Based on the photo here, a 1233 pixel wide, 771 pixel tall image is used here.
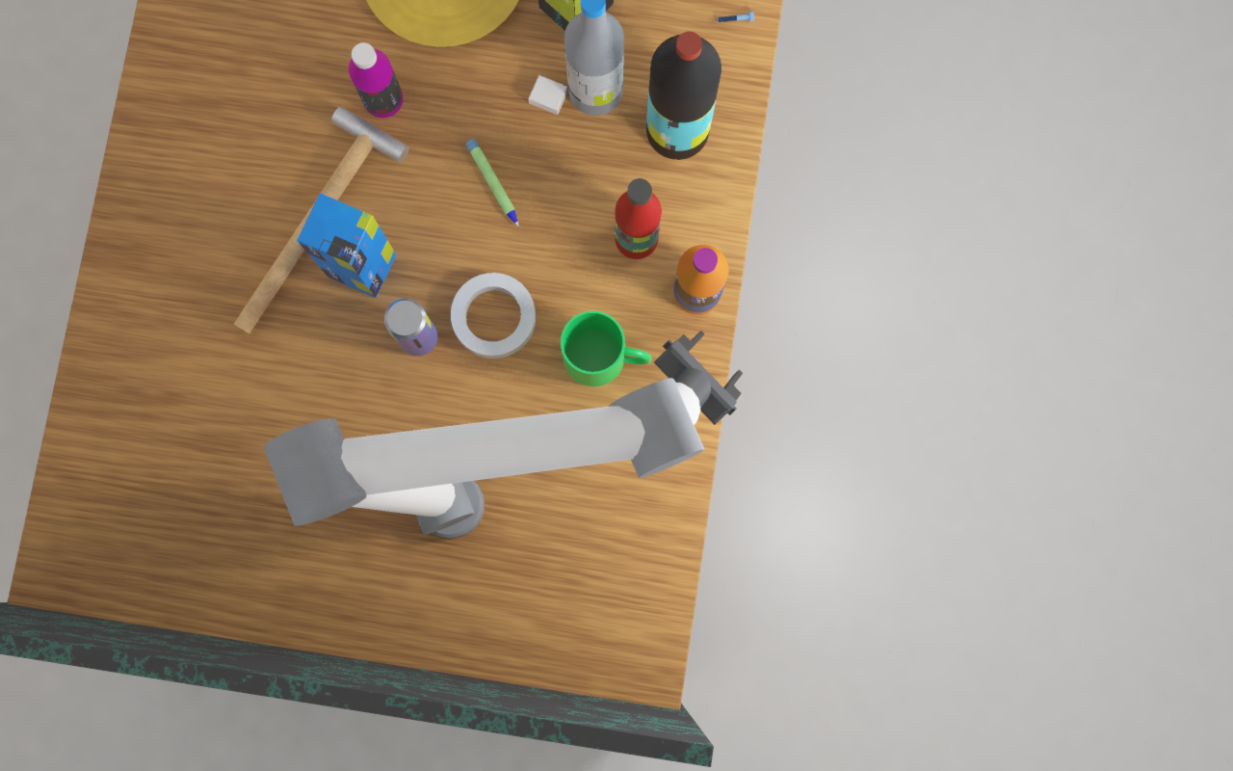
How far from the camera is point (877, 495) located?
8.658ft

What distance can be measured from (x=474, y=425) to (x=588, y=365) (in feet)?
2.207

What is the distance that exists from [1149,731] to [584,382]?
1.321 meters

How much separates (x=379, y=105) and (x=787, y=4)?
108.7 cm

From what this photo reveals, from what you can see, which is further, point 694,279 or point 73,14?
point 73,14

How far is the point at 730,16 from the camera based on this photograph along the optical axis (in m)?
2.046

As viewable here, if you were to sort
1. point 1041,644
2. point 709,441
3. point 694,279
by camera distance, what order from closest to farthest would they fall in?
1. point 694,279
2. point 709,441
3. point 1041,644

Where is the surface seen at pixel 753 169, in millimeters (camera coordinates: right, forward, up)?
(190, 2022, 300)

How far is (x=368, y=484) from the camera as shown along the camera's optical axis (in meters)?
1.270

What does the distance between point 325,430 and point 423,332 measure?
62.0 centimetres

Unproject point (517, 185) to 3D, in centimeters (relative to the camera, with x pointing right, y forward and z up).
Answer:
(-13.7, 201.7, 27.6)

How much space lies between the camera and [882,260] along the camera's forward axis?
2.706 m

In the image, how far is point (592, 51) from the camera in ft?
5.993

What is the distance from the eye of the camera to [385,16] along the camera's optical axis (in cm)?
203.9

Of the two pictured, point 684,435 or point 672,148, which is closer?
point 684,435

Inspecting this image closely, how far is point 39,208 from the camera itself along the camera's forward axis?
8.913ft

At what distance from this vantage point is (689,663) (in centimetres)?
259.3

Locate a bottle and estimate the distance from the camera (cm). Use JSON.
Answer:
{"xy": [700, 279], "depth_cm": 184.2}
